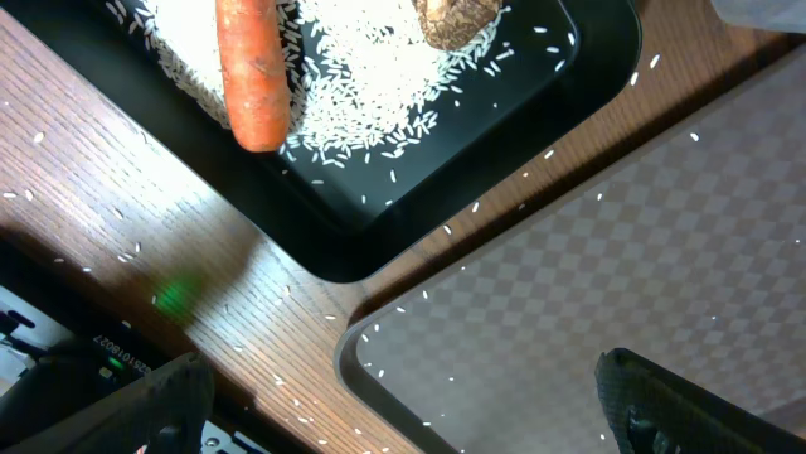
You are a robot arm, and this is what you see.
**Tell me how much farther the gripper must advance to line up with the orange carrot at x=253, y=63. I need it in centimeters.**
~11.8 centimeters

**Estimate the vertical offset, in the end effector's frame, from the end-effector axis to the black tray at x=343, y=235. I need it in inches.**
down by 1.5 inches

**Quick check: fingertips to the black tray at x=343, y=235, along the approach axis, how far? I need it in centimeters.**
~14.5 centimeters

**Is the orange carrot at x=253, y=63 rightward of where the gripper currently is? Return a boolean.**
false

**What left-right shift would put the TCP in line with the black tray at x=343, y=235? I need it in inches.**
left by 1.4 inches

